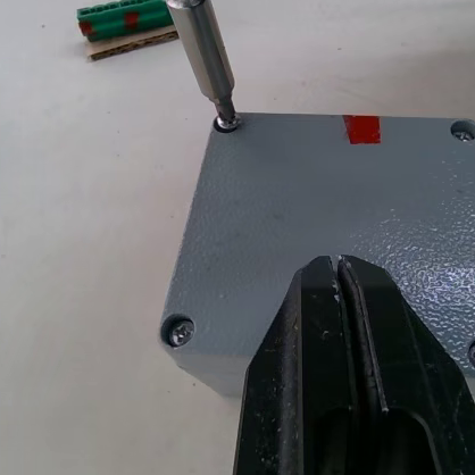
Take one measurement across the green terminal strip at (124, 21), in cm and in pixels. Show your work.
Physical size ≈ 1.8 cm
Edges: (120, 0), (128, 35)
Size in the image = √((128 - 120)² + (35 - 0)²) = 36 px
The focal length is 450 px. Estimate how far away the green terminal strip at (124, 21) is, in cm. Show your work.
Distance = focal length · physical size / size in the image = 450 · 1.8 / 36 = 22.5 cm
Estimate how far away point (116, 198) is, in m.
0.187
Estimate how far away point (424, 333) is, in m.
0.069
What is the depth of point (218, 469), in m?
0.135
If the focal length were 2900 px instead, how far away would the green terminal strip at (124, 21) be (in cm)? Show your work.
Distance = focal length · physical size / size in the image = 2900 · 1.8 / 36 = 145.0 cm
